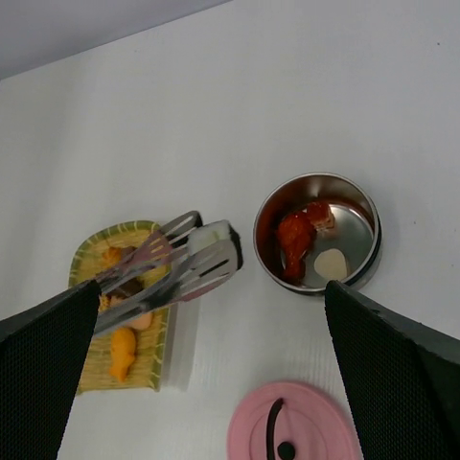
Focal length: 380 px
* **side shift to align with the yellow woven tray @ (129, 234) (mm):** left: 115
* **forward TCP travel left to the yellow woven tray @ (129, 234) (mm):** 244
